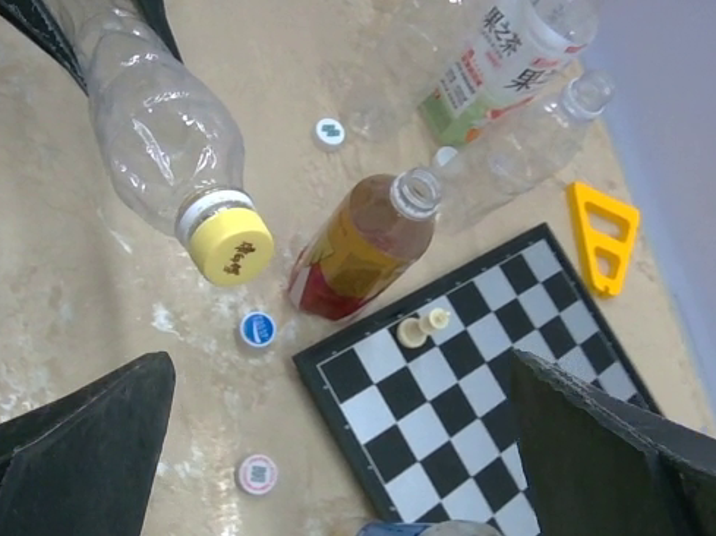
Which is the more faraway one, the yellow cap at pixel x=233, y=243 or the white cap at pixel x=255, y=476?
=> white cap
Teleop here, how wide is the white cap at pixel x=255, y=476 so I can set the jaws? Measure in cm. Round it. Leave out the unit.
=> 3
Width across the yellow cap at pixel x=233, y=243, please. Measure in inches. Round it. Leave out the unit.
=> 1
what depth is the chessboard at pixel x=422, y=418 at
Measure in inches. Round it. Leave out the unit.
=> 19
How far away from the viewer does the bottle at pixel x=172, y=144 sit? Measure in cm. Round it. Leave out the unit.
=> 22
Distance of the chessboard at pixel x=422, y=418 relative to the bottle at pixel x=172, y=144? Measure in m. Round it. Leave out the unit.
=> 0.33
